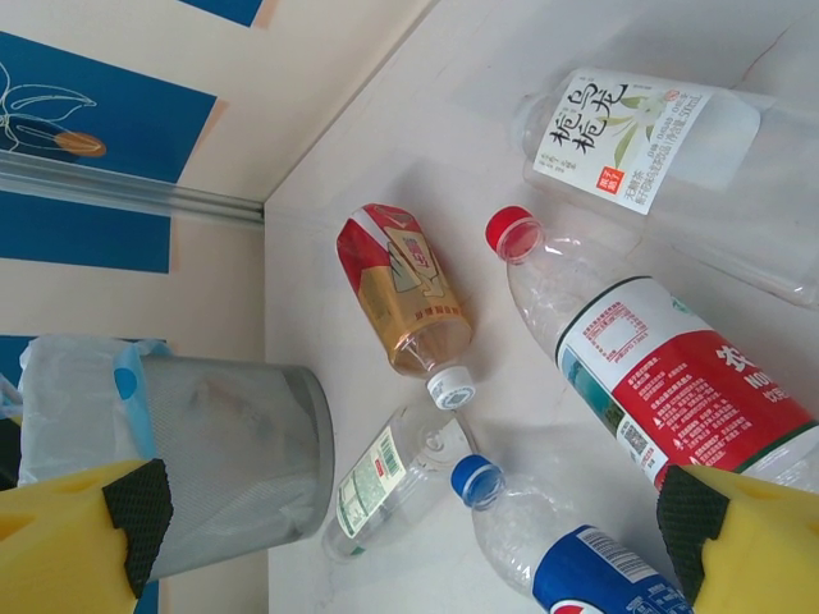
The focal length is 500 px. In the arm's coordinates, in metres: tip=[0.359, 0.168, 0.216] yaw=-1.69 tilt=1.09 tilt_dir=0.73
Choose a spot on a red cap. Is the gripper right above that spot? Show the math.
Red cap: at (513, 214)
Where the gripper would land: (755, 441)
Error right in the picture ≈ -0.126 m
Error up in the picture ≈ 0.123 m
Picture right, in the arm's axes = (cos(yaw), sin(yaw)) = (cos(-1.69), sin(-1.69)) = (-0.119, -0.993)
Picture up, in the arm's axes = (-sin(yaw), cos(yaw)) = (0.993, -0.119)
Move = error right × picture right + error up × picture up = -0.126 × (-0.119, -0.993) + 0.123 × (0.993, -0.119) = (0.137, 0.110) m
Goal = tip + move = (0.359, 0.168) + (0.137, 0.110) = (0.496, 0.278) m
Length of the move = √(0.137² + 0.110²) = 0.176 m
Lined up (within 0.02 m)? 0.176 ≥ 0.02, so no
